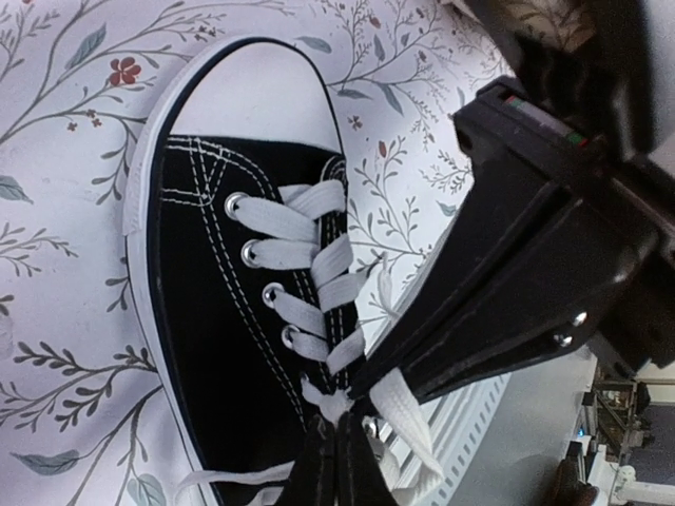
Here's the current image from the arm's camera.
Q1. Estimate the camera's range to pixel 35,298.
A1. 99 millimeters

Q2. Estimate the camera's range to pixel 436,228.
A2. 250 millimeters

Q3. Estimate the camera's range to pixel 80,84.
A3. 112 millimeters

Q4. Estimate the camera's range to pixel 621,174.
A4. 70 millimeters

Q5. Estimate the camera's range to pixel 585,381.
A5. 556 millimeters

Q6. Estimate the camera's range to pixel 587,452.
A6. 593 millimeters

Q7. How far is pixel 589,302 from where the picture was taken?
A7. 65 millimeters

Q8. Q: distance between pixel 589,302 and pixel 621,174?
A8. 35 millimeters

